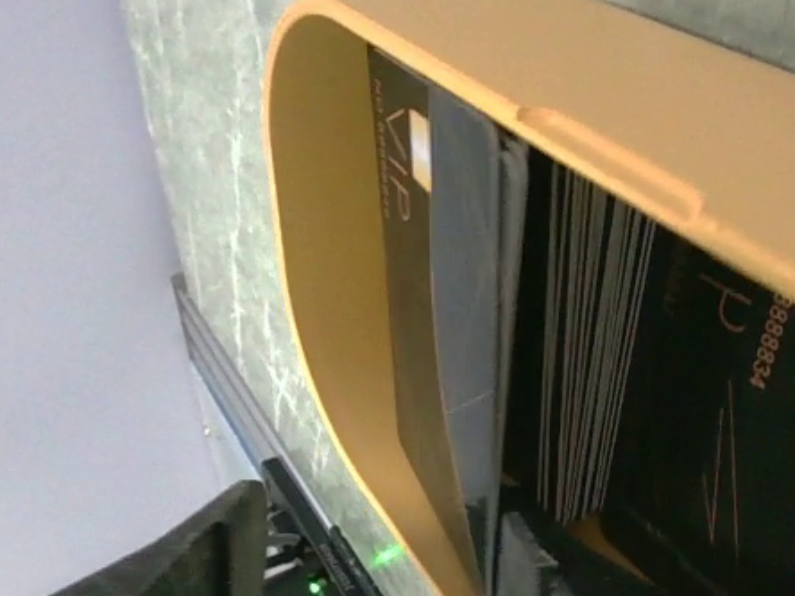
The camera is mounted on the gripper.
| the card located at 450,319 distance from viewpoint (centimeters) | 12.9 |
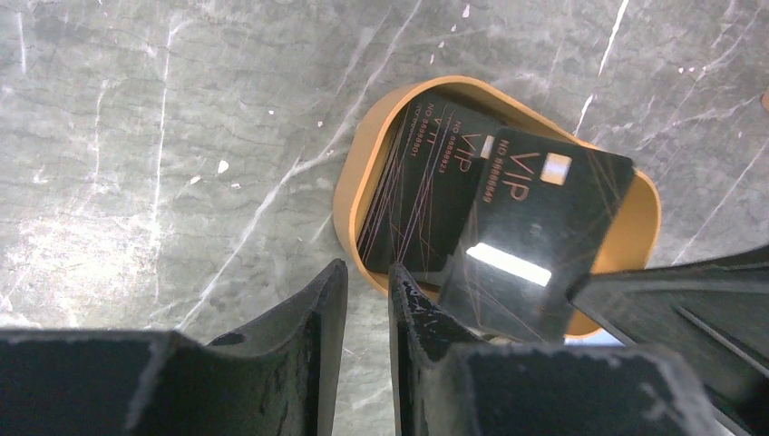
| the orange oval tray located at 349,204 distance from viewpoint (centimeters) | 16.4 |
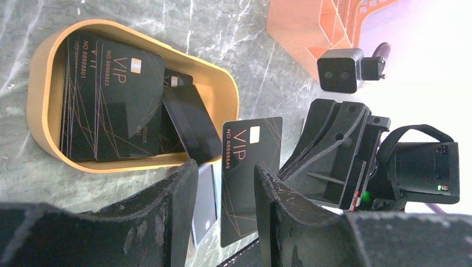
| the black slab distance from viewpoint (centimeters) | 25.1 |
